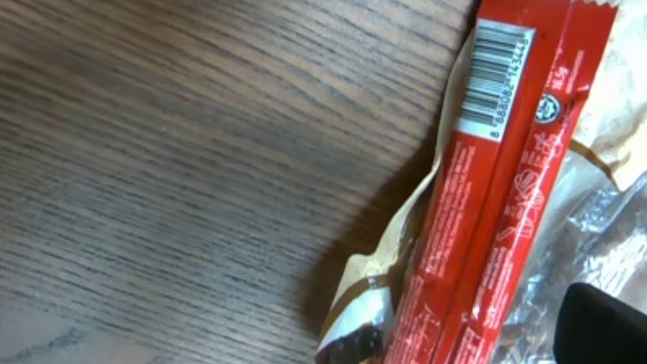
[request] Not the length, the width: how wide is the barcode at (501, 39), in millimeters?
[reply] 13 millimeters.
